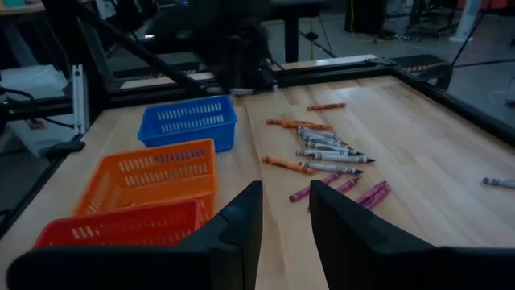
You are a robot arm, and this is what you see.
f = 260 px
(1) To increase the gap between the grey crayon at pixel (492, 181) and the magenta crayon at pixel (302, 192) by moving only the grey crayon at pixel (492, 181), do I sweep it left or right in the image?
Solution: right
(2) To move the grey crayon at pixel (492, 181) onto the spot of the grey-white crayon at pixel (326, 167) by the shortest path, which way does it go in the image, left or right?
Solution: left
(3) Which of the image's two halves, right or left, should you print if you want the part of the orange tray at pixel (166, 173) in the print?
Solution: left
